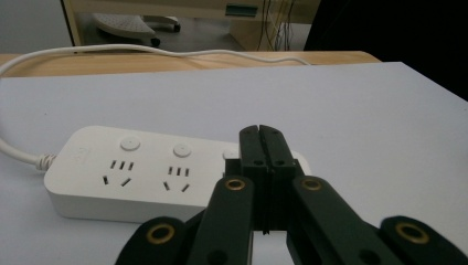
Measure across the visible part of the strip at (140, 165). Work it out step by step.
Physical size ≈ 7.2 cm
Edge pixels: (134, 220), (145, 132)
Size in pixels = sqrt((145 - 134)^2 + (220 - 132)^2) = 89 px
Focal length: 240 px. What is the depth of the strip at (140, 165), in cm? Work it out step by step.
Distance from the camera = focal length * physical size / size in pixels = 240 * 7.2 / 89 = 19.4 cm
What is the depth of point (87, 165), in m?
0.172
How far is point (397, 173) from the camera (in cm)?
28.4
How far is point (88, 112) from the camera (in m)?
0.253
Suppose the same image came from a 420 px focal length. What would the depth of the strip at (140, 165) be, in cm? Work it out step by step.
Distance from the camera = focal length * physical size / size in pixels = 420 * 7.2 / 89 = 34.0 cm
